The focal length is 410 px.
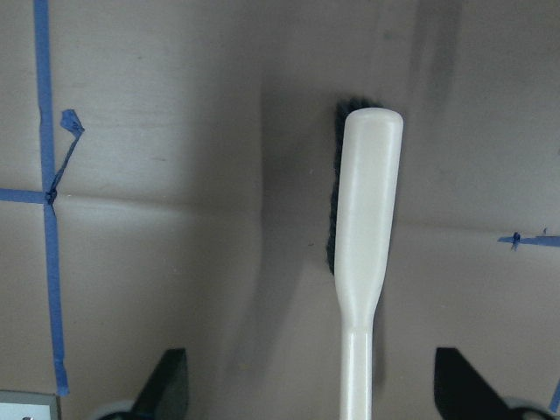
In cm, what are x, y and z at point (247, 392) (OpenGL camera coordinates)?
(-3.3, -17.3, -38.8)

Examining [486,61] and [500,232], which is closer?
[486,61]

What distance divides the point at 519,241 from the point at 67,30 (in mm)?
397

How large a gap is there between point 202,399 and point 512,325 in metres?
0.301

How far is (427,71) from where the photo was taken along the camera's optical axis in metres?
0.307

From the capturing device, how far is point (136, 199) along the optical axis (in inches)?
12.83

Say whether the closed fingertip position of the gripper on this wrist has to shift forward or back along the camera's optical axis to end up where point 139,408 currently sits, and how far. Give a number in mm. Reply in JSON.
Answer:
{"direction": "back", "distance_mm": 49}

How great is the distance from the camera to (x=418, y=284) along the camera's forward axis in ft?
1.187

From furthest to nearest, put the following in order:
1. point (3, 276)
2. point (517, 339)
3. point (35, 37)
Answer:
point (517, 339), point (3, 276), point (35, 37)

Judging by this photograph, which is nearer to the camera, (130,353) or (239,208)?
(239,208)

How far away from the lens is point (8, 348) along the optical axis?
14.24 inches

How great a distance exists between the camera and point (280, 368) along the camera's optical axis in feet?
1.252

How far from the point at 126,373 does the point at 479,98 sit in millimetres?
385

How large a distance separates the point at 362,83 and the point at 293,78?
0.053 meters

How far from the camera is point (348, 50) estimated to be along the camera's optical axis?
0.983 feet

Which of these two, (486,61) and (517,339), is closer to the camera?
(486,61)

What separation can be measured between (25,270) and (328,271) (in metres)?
0.256

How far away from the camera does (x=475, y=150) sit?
327 millimetres

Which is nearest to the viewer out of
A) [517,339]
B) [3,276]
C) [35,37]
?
[35,37]

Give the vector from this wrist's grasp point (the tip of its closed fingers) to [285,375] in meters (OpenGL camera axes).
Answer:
(-0.009, -0.098, -0.224)

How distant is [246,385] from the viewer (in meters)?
0.386

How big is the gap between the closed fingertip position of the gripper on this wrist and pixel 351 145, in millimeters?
150

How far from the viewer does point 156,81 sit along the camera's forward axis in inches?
11.80

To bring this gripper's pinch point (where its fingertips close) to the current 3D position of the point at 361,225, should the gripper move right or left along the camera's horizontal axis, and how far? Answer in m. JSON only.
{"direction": "right", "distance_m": 0.043}

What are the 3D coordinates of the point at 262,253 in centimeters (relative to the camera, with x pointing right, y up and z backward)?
(-1.6, -3.5, -34.6)

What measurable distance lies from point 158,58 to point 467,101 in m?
0.236

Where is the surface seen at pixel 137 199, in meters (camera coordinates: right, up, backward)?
(-0.116, 0.010, -0.326)
